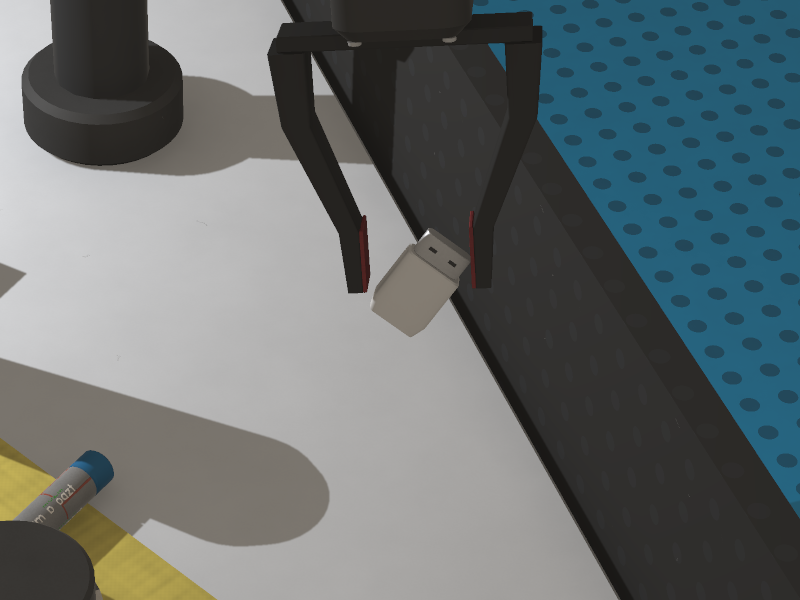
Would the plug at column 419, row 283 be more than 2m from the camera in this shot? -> No
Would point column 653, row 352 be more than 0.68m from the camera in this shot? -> Yes
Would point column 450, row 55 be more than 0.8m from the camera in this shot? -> Yes
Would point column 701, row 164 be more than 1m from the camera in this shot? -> Yes
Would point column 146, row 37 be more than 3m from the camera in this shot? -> No
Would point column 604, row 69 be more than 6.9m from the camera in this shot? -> No
